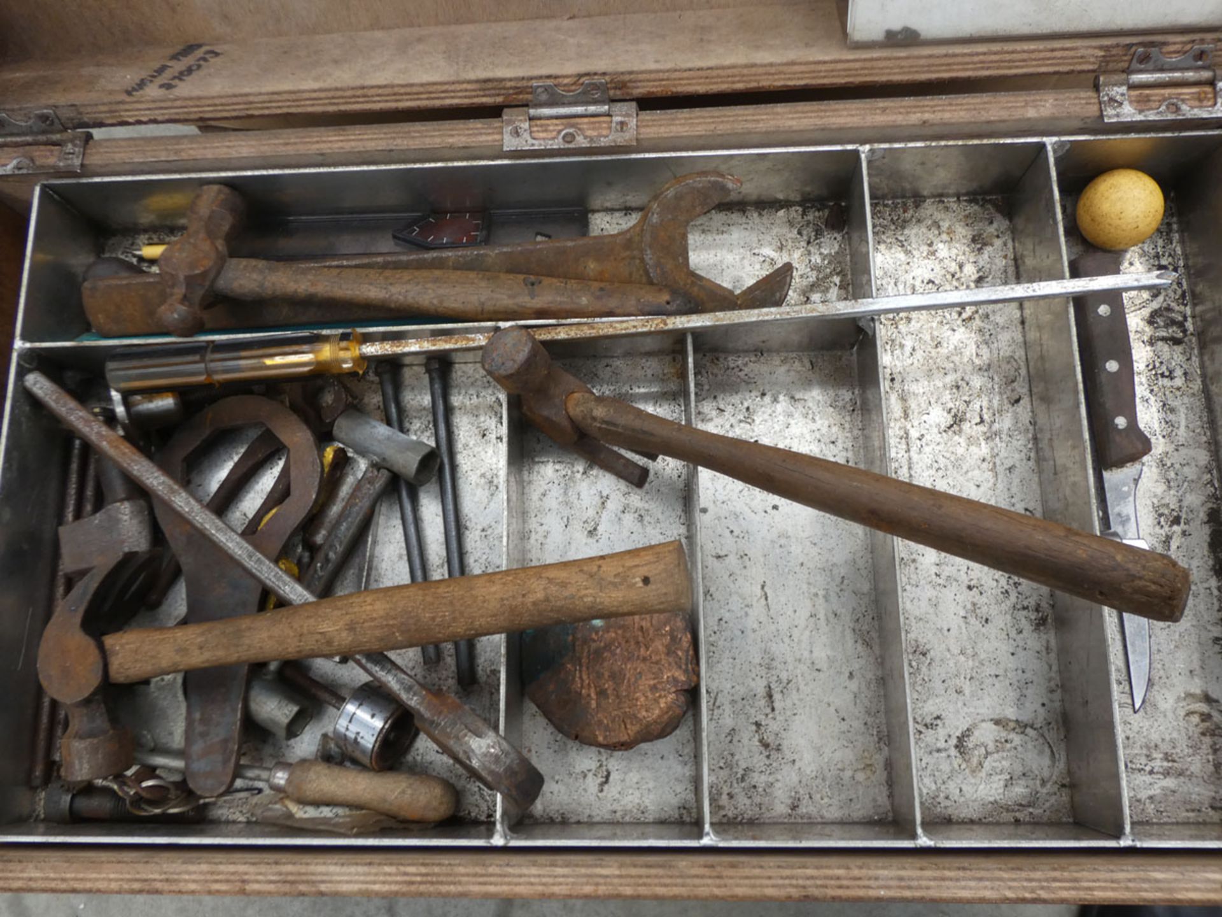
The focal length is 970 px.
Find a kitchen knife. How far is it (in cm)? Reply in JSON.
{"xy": [1115, 432], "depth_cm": 49.3}
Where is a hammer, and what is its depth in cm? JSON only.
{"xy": [840, 488], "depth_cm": 39.6}
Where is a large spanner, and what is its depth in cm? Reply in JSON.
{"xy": [370, 280], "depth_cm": 49.6}
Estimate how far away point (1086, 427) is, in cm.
48.1
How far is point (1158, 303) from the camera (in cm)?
53.1
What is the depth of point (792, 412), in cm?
53.4
